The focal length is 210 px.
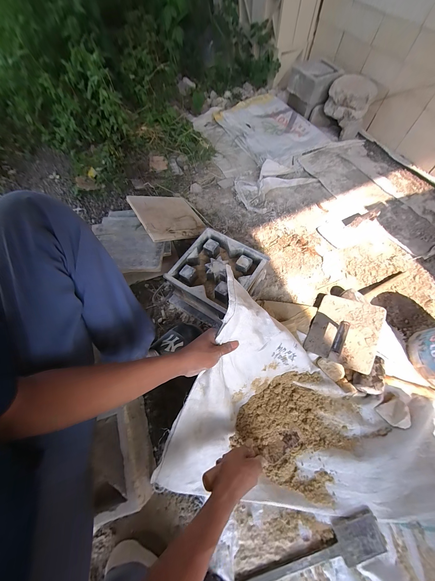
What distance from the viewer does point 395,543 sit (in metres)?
0.449

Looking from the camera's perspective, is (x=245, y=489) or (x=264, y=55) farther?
(x=264, y=55)

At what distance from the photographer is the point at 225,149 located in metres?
1.140

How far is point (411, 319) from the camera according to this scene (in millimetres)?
671

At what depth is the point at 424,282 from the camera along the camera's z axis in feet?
2.415

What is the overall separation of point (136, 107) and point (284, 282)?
47.82 inches

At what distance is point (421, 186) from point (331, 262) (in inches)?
27.96

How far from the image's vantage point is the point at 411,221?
87.9 centimetres

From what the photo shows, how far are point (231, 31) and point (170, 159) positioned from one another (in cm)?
125.1

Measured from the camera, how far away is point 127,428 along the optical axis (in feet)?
1.509

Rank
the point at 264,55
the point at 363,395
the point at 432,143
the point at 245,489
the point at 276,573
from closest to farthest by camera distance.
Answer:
the point at 245,489 → the point at 276,573 → the point at 363,395 → the point at 432,143 → the point at 264,55

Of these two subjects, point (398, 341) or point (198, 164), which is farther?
point (198, 164)

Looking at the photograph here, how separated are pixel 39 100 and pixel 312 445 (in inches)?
64.99

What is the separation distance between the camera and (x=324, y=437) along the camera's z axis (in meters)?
0.542

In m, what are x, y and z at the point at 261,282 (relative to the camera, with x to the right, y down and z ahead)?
(0.155, -0.027, 0.737)

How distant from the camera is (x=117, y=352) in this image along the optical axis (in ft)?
1.569

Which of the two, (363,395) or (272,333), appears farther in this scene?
(363,395)

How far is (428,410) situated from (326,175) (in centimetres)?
98.9

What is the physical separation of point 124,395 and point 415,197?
1373mm

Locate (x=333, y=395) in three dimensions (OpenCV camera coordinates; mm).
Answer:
(321, 291, 579)

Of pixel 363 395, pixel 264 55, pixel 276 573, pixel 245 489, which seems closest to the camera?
pixel 245 489

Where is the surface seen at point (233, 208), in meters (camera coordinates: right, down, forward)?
(0.071, -0.367, 0.936)

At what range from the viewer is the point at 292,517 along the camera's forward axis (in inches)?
18.68
